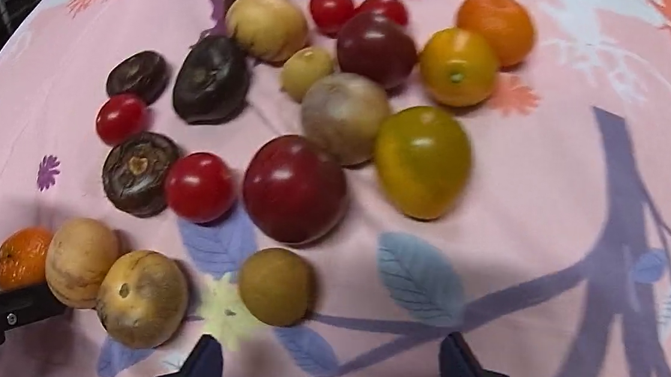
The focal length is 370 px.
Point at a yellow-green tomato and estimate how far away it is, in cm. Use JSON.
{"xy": [421, 159], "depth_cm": 12.4}
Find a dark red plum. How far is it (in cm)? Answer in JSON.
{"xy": [294, 190], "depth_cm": 12.7}
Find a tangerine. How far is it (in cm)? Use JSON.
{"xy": [20, 258], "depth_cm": 13.8}
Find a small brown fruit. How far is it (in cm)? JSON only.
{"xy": [275, 284], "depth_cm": 12.8}
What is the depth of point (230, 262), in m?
0.155
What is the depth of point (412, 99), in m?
0.169
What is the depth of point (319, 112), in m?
0.143
